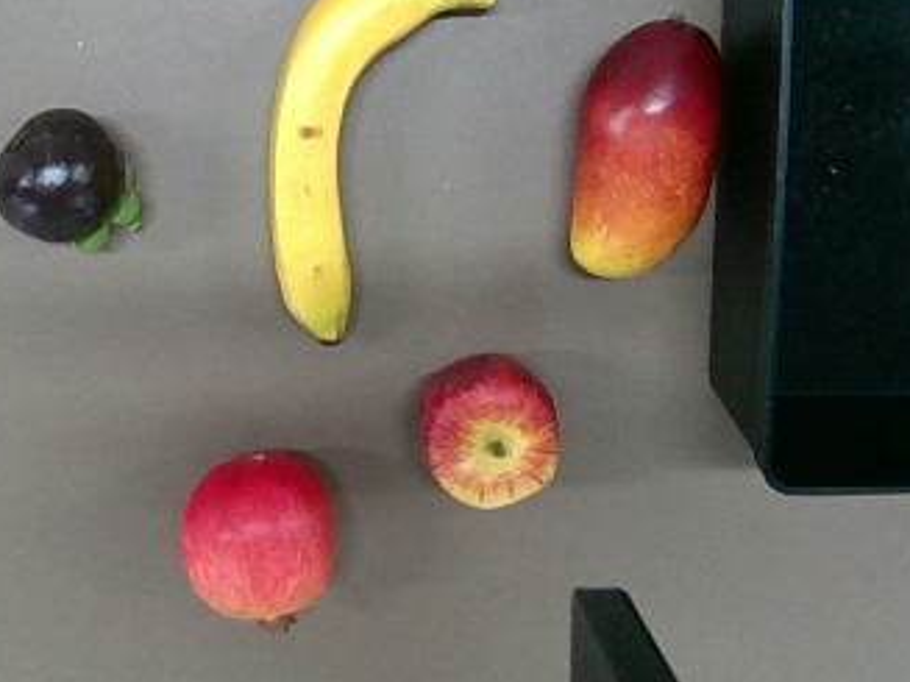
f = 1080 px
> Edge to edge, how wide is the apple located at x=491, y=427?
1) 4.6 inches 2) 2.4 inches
2) 2.4 inches
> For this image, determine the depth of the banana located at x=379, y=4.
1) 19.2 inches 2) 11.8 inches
1) 19.2 inches
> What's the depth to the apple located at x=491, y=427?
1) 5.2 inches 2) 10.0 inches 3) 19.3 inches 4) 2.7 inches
3) 19.3 inches
